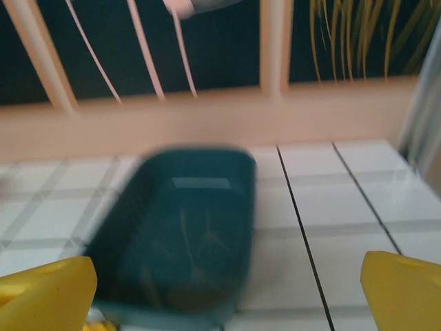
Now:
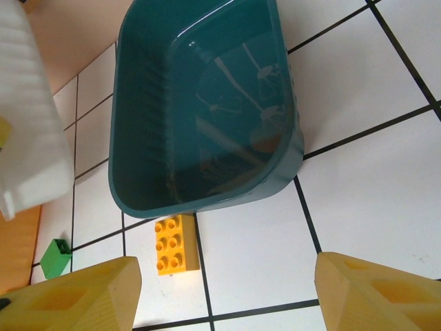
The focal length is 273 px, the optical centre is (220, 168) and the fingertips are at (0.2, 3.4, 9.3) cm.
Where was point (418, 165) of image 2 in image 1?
out of view
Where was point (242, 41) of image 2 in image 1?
[205, 207]
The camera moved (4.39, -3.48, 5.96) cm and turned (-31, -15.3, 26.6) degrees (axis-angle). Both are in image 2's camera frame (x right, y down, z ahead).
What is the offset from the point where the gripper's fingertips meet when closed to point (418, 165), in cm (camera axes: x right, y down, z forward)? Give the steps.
Match in image 1: out of view, so can't triangulate
Depth ≈ 17.0 cm
Right of the camera ≈ 12.5 cm
Down from the camera ≈ -0.2 cm
Offset = (right, down, depth) - fingertips = (12.5, -0.2, 17.0) - (0.2, 3.4, 9.3) = (12.3, -3.6, 7.7) cm
Is that point where the fingertips would close? no
